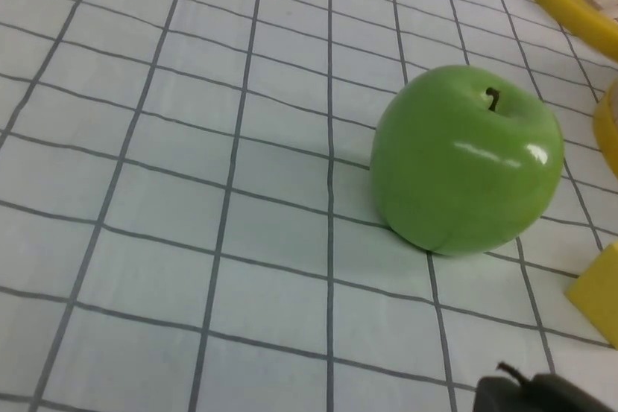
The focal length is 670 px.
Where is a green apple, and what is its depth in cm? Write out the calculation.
Location: (469, 140)
Edge pixels: (421, 248), (505, 80)
Span in the image = sqrt((505 - 421)^2 + (248 - 80)^2) = 188 px
Actual span: about 8.0 cm
Depth = focal length * actual span / span in the image = 670 * 8.0 / 188 = 28.5 cm
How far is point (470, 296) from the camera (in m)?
0.298
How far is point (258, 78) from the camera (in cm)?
36.8
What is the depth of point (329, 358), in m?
0.253
